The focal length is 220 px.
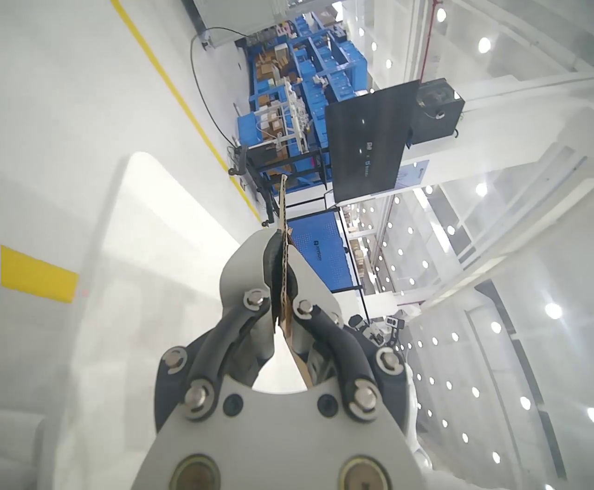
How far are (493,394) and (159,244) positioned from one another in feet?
21.483

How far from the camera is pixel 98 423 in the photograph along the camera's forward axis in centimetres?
13.9

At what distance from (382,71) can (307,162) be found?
4176 millimetres

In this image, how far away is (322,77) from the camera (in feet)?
12.045

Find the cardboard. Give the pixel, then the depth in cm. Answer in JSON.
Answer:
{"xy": [282, 259], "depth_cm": 12.4}

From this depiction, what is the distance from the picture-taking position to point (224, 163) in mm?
2171

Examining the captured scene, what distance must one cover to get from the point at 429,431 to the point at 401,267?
4.473 m

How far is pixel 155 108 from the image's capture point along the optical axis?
1.260 m

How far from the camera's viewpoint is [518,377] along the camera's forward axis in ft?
11.878

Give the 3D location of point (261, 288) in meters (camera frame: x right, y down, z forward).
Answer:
(-0.010, 0.017, 0.099)

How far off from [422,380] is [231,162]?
25.497 feet

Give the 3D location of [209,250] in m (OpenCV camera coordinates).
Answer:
(-0.111, 0.003, 0.331)

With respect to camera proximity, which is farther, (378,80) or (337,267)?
(378,80)

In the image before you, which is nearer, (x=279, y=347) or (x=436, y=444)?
(x=279, y=347)

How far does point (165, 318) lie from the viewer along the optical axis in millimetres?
221

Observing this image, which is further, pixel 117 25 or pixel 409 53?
pixel 409 53

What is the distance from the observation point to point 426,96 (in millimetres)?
2608

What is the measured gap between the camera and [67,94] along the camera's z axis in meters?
0.741
